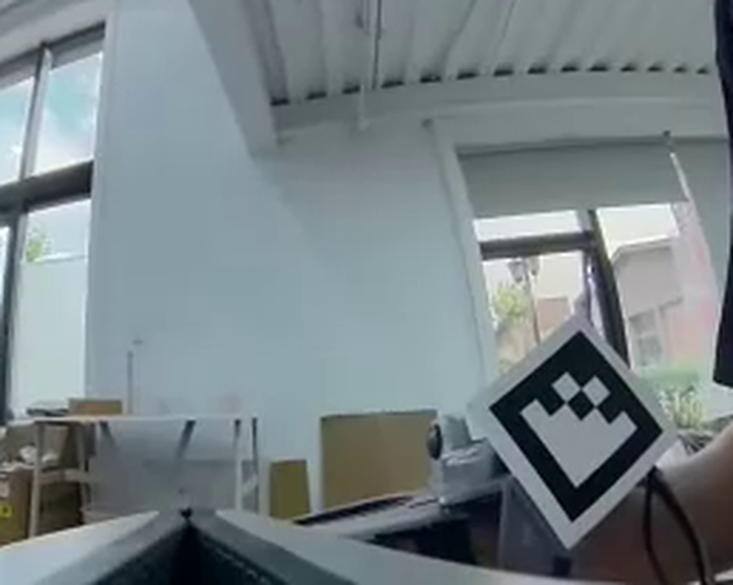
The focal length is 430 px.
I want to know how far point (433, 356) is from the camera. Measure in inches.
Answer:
Somewhere near 95.2 in.
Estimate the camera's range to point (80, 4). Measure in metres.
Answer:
It's about 2.928 m away.
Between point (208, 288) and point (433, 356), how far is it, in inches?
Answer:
I get 51.4 in.
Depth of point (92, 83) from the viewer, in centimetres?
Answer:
I'd estimate 306.1 cm.
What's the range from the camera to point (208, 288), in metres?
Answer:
The camera is 2.385 m from point (208, 288).
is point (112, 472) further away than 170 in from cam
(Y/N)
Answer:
N
